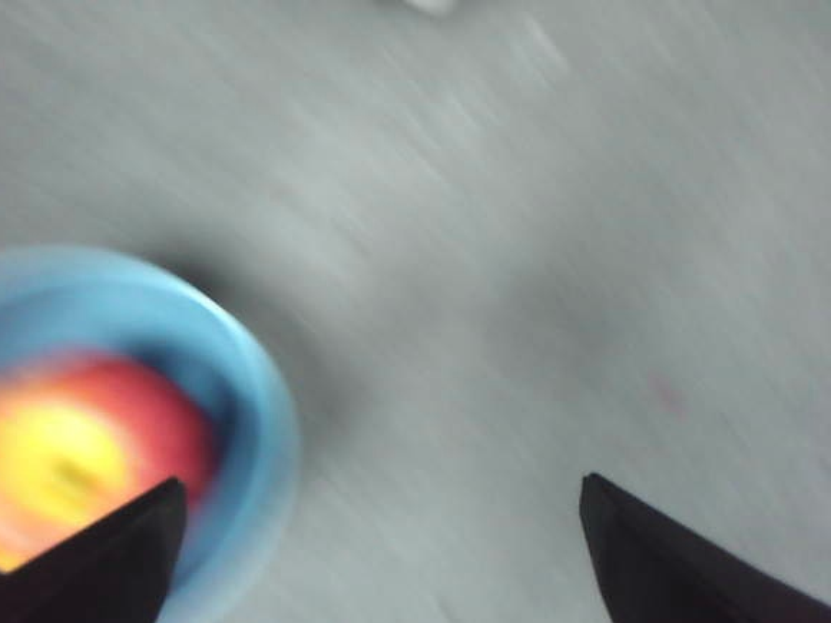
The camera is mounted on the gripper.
Identify whether the apple is left or right of the gripper in the image.
(A) right
(B) left
B
